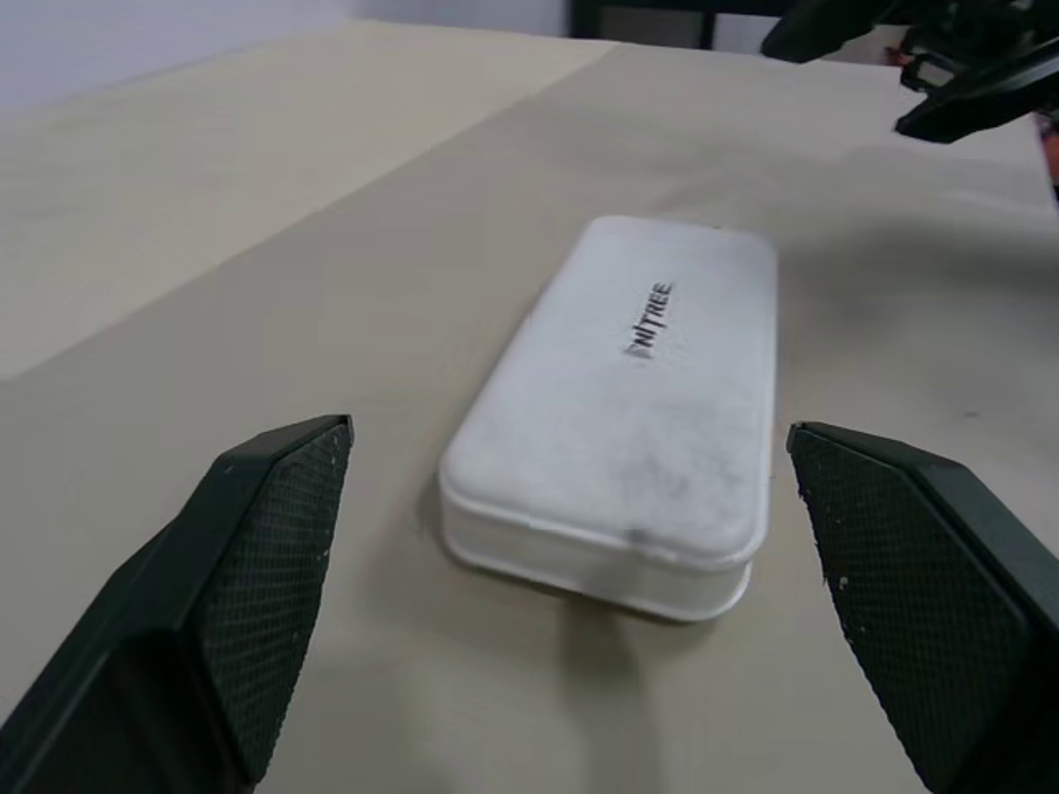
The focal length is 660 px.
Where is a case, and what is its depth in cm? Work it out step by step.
Position in the image: (629, 404)
Edge pixels: (495, 369), (770, 443)
Size in pixels = √((770 − 495)² + (443 − 369)²) = 285 px
True size ≈ 8.2 cm
Distance from the camera = focal length × true size ÷ size in pixels = 660 × 8.2 ÷ 285 = 19.0 cm
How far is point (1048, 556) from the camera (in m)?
0.063
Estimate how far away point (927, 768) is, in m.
0.069
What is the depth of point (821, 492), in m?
0.094
